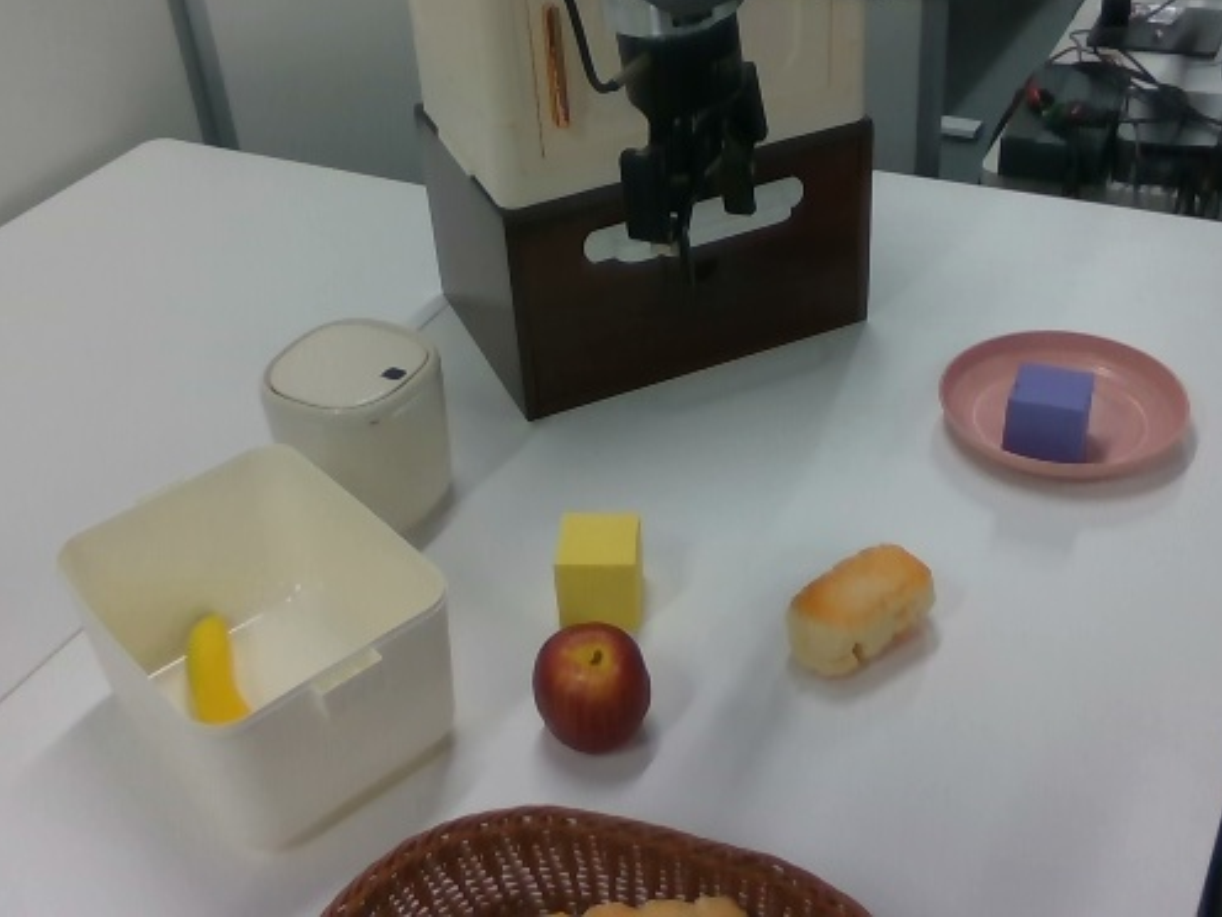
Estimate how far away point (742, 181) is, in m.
1.019
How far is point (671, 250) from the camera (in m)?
0.950
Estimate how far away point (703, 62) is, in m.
0.898
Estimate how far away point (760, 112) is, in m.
1.009
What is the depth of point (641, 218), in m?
0.936
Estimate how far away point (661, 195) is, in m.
0.913
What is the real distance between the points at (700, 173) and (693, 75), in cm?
6.9
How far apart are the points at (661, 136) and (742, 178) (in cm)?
10.8
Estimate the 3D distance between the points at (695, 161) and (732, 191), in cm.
9.7
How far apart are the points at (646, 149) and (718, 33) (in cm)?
8.1
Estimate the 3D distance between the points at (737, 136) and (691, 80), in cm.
8.7
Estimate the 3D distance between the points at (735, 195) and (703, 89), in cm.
13.8
